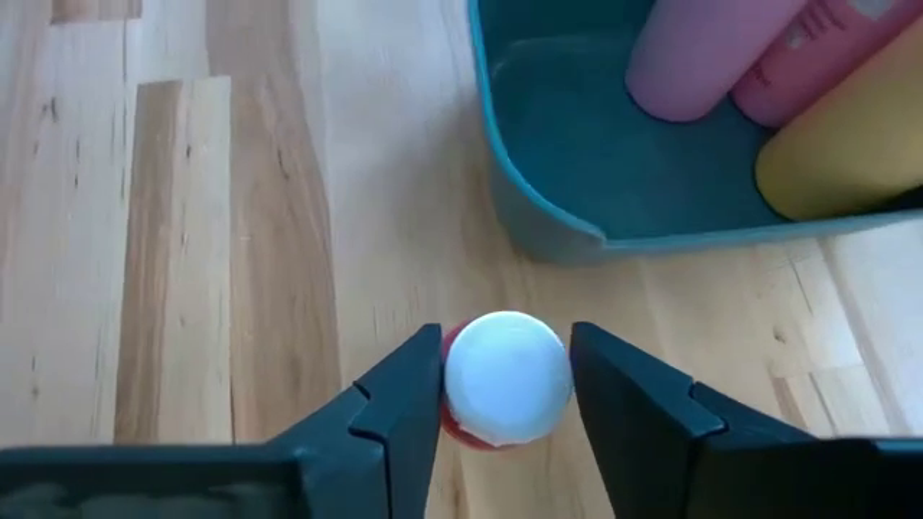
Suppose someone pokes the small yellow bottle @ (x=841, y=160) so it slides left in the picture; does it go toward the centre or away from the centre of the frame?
toward the centre
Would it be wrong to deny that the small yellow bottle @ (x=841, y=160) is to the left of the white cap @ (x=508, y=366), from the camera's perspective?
no
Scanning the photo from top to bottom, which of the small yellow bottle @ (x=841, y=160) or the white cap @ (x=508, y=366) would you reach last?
the white cap
